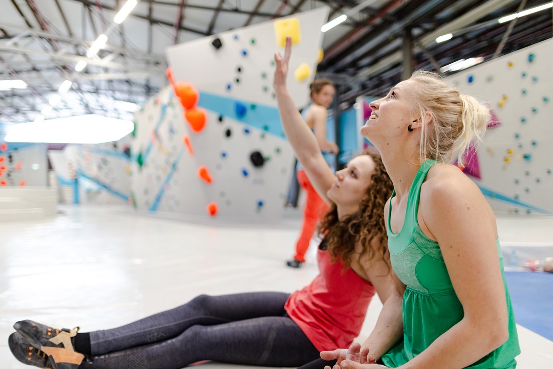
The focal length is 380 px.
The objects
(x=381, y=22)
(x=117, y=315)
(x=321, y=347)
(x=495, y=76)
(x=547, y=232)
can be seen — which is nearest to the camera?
(x=321, y=347)

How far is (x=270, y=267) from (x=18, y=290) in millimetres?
1605

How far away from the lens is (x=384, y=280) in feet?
3.51

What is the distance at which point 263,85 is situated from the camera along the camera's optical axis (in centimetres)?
569

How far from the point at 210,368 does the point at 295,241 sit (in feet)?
9.52

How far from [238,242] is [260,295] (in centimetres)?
266

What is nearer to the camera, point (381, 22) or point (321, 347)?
point (321, 347)

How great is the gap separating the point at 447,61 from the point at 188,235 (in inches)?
253

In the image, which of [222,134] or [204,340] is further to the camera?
[222,134]

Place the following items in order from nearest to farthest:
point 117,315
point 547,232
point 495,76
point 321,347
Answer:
point 321,347 → point 117,315 → point 547,232 → point 495,76

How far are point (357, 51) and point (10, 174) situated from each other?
871 centimetres

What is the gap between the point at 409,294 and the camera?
0.78m

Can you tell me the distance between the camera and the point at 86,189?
47.4ft

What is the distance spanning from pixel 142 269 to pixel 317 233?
1863 millimetres

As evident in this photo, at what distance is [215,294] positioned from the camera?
2175 millimetres

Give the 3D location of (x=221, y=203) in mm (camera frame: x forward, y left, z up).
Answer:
(6137, 896, -306)

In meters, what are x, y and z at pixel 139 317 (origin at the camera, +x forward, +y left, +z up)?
(1.79, 0.65, -0.64)

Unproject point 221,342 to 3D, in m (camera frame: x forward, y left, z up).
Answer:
(1.20, 0.18, -0.51)

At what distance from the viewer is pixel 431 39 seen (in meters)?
8.21

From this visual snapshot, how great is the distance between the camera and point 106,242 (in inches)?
161

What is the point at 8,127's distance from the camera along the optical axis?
120 inches

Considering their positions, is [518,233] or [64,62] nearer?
[518,233]

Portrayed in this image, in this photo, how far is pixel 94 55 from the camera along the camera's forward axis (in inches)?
263
